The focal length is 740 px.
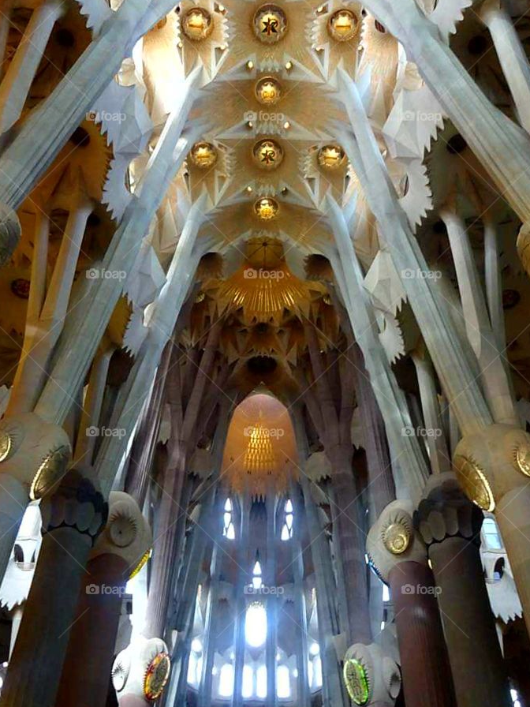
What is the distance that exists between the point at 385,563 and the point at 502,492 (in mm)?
4811

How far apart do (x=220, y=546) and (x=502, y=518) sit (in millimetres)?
20059

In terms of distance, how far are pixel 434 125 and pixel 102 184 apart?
5277 millimetres

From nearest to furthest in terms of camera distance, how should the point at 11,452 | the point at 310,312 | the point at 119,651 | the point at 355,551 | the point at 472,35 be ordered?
1. the point at 11,452
2. the point at 472,35
3. the point at 119,651
4. the point at 355,551
5. the point at 310,312

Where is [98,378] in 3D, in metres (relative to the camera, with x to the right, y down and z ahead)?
(-2.96, 0.44, 13.06)

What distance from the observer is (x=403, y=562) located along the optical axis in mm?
12769

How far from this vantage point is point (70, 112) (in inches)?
365

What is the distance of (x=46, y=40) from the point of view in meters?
9.51

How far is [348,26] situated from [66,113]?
1032 cm

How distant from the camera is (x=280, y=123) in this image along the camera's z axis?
1918 centimetres

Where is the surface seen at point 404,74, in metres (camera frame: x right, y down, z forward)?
(2.69, -5.35, 14.56)

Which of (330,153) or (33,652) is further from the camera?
(330,153)

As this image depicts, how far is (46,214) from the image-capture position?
11846 millimetres

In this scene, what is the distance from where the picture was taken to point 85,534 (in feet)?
36.2

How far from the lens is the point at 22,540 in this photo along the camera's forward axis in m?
21.0

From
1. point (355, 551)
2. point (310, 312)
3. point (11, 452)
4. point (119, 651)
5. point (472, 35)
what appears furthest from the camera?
point (310, 312)

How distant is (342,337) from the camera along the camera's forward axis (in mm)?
23559

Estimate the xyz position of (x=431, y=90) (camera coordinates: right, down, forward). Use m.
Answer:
(2.42, -3.82, 11.03)

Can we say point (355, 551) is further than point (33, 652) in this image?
Yes

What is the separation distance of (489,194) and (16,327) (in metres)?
9.67

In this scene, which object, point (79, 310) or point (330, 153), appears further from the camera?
point (330, 153)

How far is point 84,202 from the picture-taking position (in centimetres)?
1196

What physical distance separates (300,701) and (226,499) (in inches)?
319
